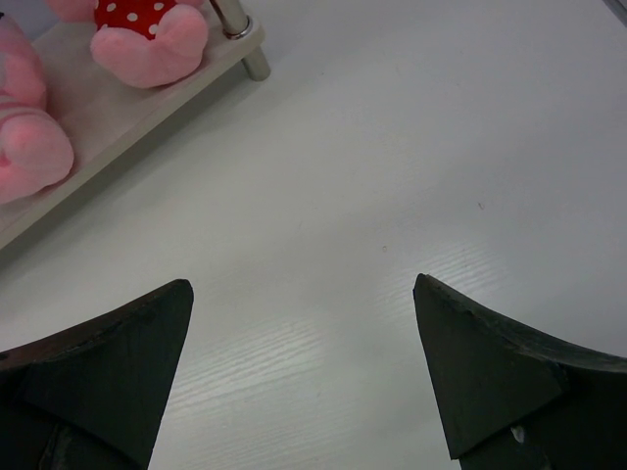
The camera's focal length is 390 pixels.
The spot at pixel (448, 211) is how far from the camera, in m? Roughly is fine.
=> 0.34 m.
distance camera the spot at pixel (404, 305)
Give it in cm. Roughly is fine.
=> 32 cm.
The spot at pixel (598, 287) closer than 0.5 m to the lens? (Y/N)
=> Y.
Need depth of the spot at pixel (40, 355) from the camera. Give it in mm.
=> 77 mm.
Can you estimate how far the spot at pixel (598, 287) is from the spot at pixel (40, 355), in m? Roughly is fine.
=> 0.35 m.
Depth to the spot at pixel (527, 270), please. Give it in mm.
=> 310 mm.
